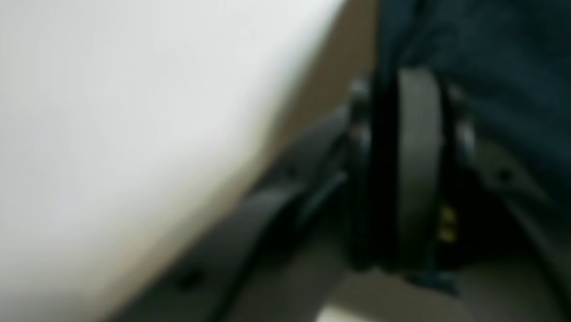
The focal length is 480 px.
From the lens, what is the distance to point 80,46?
16.5 centimetres

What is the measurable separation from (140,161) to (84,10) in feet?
0.163

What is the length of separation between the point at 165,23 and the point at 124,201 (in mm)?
60

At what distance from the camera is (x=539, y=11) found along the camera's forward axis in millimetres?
136

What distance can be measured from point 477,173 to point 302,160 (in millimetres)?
33

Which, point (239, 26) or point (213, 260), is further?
point (239, 26)

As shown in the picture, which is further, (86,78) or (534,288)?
(86,78)

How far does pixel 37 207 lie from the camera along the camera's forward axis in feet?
0.579

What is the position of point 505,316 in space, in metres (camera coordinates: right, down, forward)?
(0.037, 0.027, 0.078)

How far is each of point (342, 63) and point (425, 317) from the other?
0.101m

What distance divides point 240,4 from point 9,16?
0.067 meters

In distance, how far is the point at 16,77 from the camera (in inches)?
6.61

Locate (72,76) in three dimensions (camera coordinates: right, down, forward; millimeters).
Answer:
(-64, -27, 167)

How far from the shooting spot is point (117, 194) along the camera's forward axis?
0.575 ft

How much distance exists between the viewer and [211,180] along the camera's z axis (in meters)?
0.174

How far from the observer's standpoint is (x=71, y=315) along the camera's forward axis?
0.606ft

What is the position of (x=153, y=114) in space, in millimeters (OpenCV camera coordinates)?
(-41, -15, 170)

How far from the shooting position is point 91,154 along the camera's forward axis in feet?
0.567

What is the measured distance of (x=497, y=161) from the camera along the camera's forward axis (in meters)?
0.087

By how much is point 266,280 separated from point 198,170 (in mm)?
105

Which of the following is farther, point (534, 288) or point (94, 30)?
point (94, 30)
